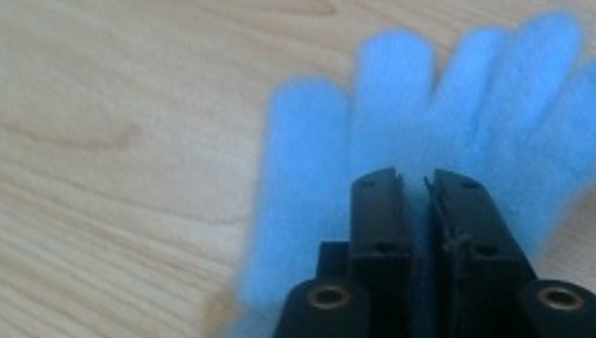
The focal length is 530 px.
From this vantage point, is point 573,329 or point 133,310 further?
point 133,310

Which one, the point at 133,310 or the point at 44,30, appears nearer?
the point at 133,310

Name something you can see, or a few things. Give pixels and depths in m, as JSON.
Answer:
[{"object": "light blue glove", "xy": [454, 95], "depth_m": 0.118}]

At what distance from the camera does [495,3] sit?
5.83 inches

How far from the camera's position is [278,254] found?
0.10 meters

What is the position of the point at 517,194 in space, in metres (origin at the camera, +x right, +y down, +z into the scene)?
(0.043, 0.005, 0.098)

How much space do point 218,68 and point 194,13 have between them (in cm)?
2.4

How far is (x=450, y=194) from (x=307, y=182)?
1.16 inches

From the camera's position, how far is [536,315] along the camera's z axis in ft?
0.21

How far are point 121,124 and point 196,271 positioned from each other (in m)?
0.05

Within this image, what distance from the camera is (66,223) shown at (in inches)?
5.01

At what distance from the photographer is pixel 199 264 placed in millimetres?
117

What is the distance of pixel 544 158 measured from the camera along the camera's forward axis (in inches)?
4.01

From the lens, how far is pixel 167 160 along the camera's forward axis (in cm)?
13.3

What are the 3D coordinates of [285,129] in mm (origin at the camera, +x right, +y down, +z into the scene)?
(-2, -9, 126)

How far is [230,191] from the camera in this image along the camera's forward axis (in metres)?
0.13

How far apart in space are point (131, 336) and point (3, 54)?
0.10m

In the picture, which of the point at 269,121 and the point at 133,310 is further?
the point at 269,121
